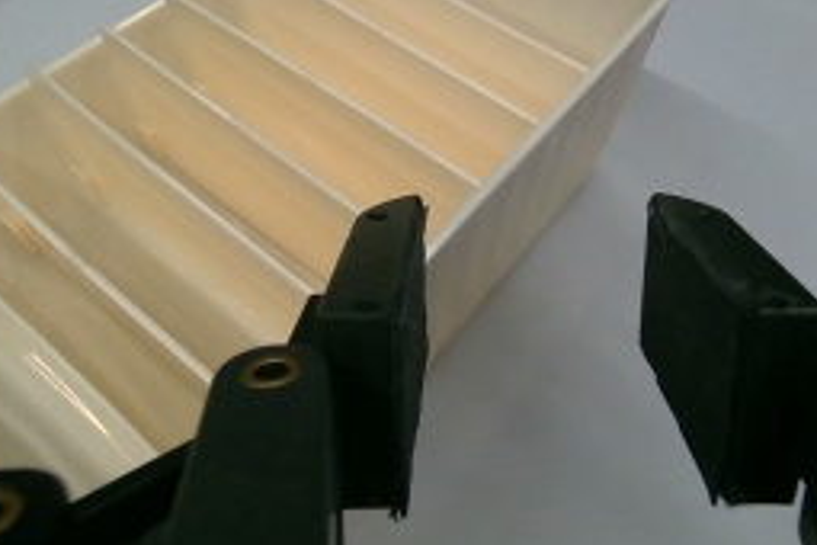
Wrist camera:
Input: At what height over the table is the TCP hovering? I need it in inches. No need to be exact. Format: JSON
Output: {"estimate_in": 4}
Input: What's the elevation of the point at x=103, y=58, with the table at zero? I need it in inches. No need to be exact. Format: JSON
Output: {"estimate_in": 2}
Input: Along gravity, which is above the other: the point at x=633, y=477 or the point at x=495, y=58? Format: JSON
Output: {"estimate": "point at x=495, y=58"}
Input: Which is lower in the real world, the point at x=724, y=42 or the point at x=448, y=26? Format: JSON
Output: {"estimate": "point at x=724, y=42"}
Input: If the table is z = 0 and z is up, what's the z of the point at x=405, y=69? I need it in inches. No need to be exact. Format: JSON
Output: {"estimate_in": 2}
